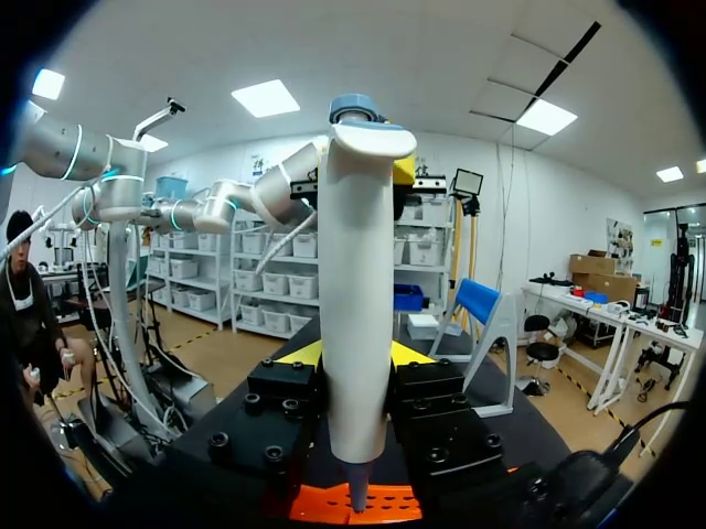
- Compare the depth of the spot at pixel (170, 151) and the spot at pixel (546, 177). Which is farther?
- The spot at pixel (170, 151).
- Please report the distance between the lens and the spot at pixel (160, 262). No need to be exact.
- 2.7 m.
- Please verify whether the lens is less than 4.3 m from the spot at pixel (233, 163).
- Yes.
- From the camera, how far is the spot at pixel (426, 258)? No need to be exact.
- 2.1 m.
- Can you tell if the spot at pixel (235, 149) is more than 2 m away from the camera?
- Yes.
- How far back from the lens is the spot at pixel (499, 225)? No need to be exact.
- 2.5 m.
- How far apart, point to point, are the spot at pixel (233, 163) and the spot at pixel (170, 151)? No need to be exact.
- 1.5 m.
